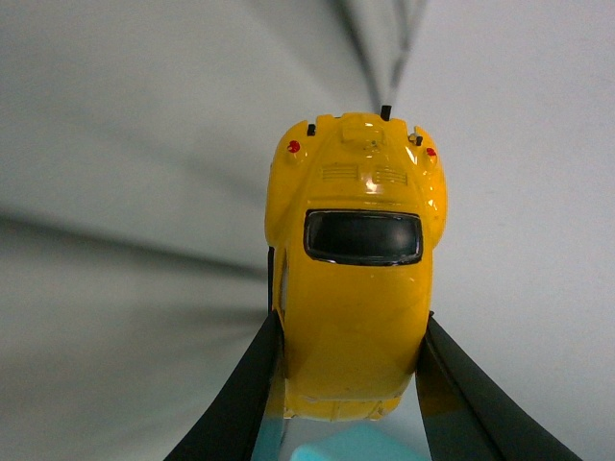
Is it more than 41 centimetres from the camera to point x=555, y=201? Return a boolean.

false

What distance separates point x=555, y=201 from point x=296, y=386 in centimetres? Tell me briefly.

From point x=555, y=201 to point x=296, y=386 it is 30.9 centimetres.

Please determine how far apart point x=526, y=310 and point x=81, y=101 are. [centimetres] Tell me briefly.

The distance of point x=526, y=310 from point x=81, y=101 is about 33.0 centimetres.

